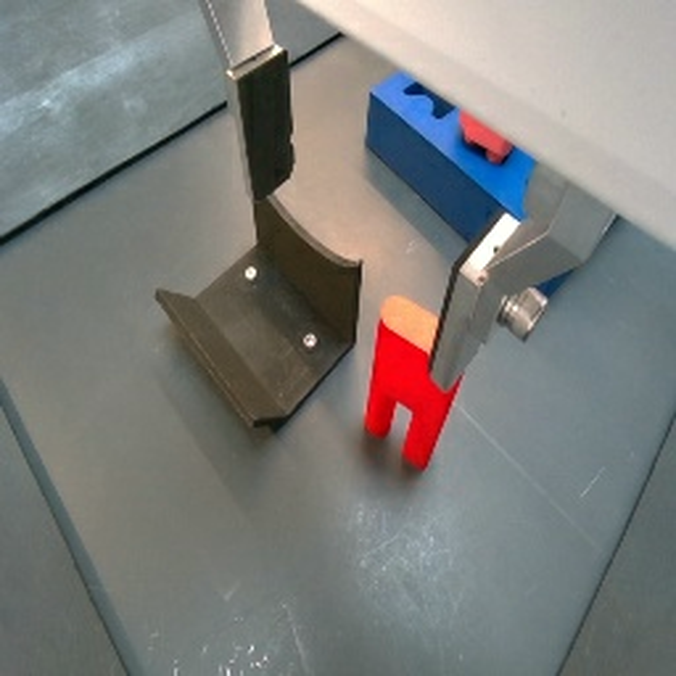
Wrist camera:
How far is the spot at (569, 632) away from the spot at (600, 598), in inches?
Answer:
1.0 in.
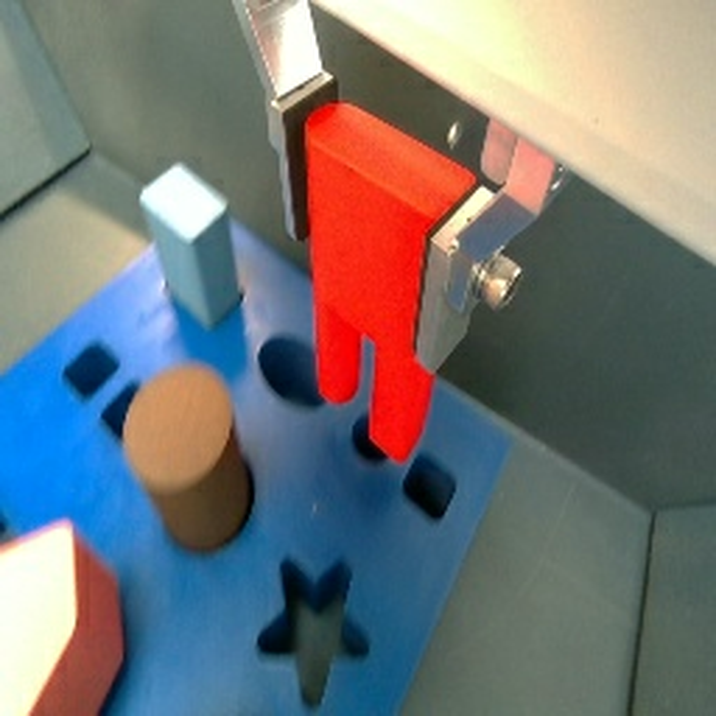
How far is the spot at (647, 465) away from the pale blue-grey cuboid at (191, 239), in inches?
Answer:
10.7 in.
